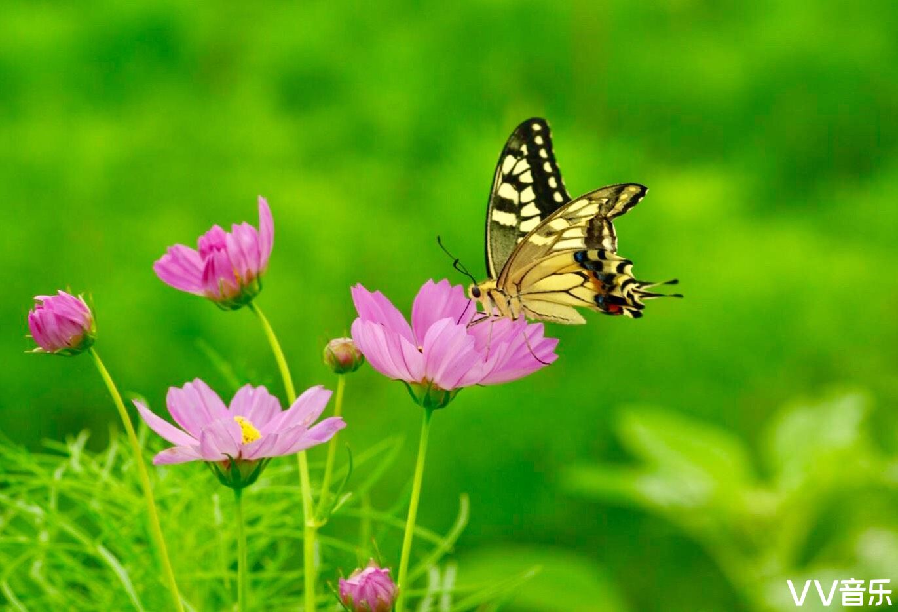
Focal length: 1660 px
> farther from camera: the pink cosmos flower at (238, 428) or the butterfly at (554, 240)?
The butterfly
